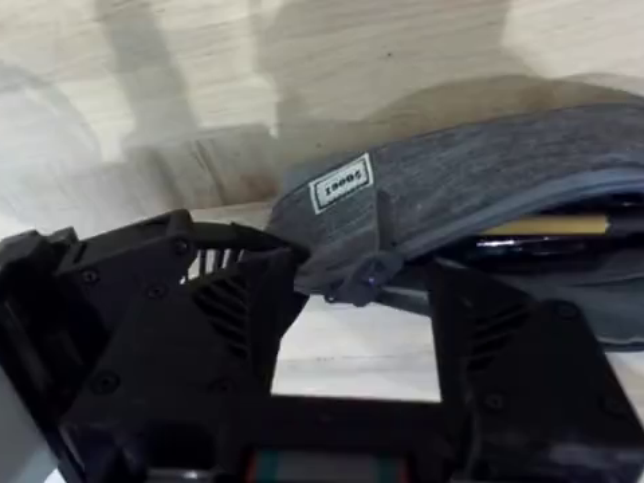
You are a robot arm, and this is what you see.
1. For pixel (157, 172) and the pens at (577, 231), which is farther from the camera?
pixel (157, 172)
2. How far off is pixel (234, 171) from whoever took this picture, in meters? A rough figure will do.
0.30
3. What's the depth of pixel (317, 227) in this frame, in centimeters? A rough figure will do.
25
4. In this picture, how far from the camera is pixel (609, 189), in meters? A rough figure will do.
0.17
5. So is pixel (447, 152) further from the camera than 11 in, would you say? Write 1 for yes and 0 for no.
0
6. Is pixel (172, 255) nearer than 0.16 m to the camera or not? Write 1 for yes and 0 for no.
0
